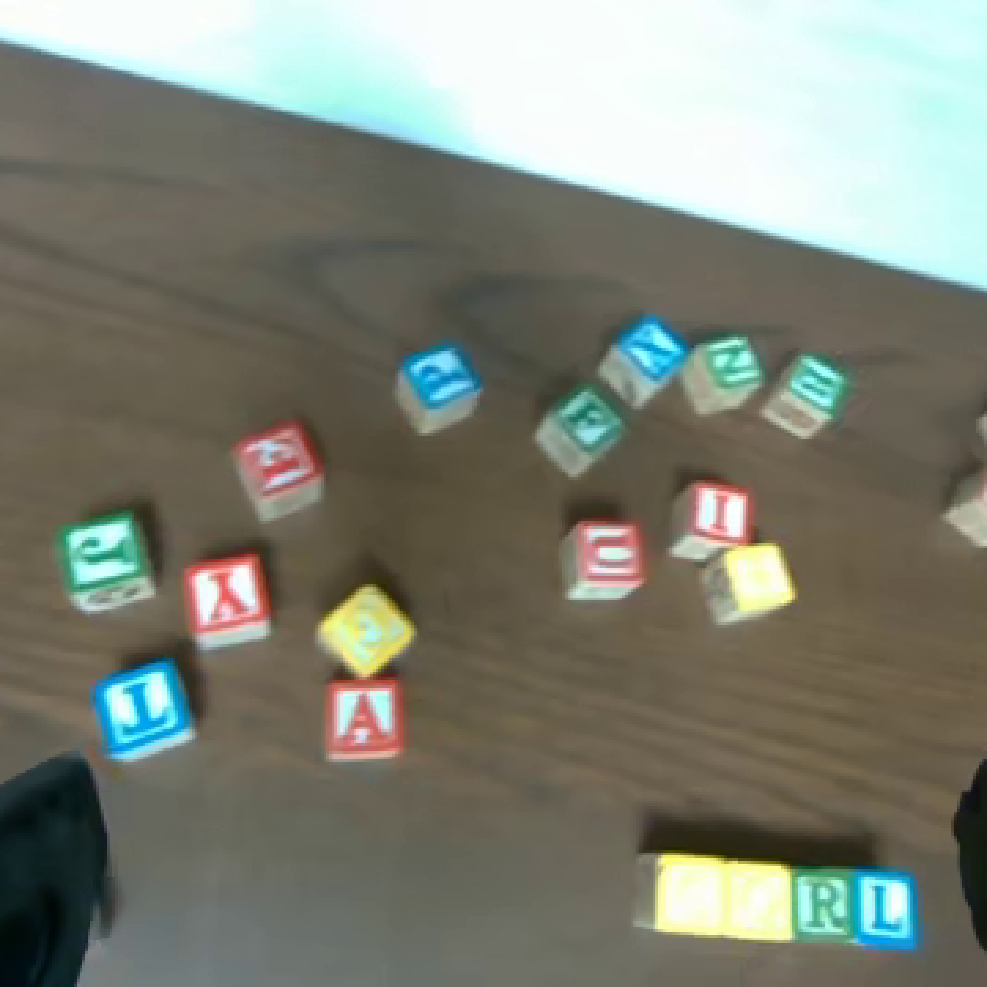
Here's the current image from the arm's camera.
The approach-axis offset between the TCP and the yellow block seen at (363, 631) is 24.6 centimetres.
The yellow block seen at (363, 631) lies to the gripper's left.
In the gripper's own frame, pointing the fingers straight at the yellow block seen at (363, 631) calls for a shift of 6.9 centimetres to the left and 14.9 centimetres down.
